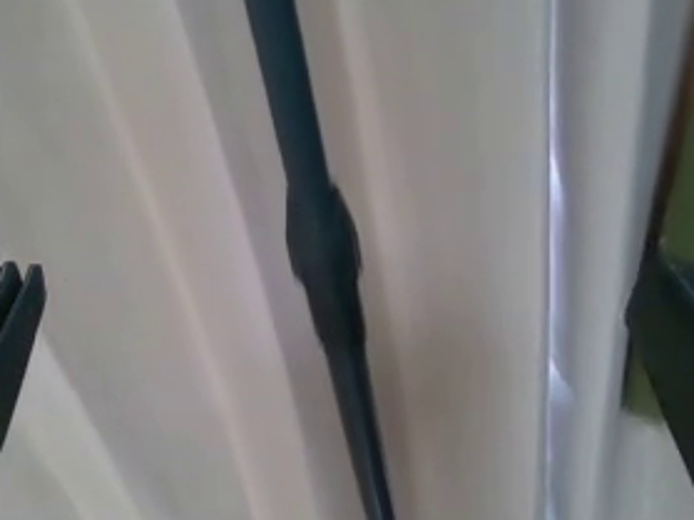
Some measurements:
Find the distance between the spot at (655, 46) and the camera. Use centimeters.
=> 49.5 centimeters.
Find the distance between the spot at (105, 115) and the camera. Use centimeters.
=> 54.5 centimeters.
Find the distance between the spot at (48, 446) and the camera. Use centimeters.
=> 71.8 centimeters.
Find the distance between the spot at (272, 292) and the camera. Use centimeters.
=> 62.5 centimeters.
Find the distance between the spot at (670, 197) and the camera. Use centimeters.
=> 57.8 centimeters.
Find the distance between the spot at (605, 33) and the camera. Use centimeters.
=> 48.4 centimeters.
